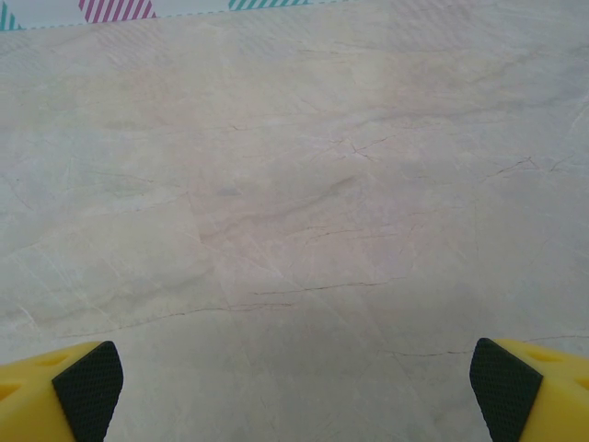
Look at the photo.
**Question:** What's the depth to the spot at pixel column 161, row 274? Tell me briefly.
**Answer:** Somewhere near 7.4 inches.

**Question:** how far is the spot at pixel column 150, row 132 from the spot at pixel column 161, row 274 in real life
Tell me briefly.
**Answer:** About 5.0 inches apart.

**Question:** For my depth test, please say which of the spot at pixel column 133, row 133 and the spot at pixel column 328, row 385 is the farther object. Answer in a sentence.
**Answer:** The spot at pixel column 133, row 133 is farther.

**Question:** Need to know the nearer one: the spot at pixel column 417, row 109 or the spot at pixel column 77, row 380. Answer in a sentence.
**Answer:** The spot at pixel column 77, row 380 is closer to the camera.

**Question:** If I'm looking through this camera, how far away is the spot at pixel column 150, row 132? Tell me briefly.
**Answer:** Depth: 10.5 inches.

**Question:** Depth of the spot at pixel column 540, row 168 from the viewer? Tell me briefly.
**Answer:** Close to 8.0 inches.

